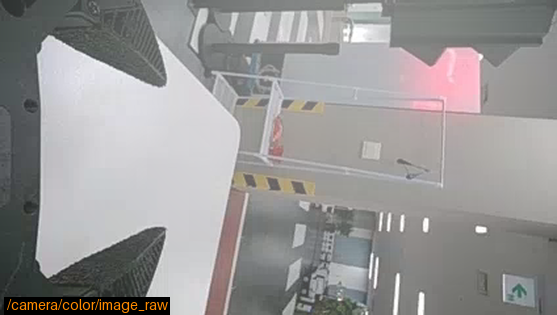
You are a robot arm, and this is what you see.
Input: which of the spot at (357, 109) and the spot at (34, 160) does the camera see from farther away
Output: The spot at (357, 109)
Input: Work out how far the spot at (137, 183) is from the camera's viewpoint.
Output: About 1.0 feet
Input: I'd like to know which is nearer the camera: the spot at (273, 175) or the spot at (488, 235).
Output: The spot at (273, 175)
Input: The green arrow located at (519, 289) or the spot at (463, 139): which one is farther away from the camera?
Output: The green arrow located at (519, 289)
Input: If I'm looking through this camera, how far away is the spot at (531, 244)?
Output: About 8.4 feet
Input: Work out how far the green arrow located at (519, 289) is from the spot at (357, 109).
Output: About 6.8 feet
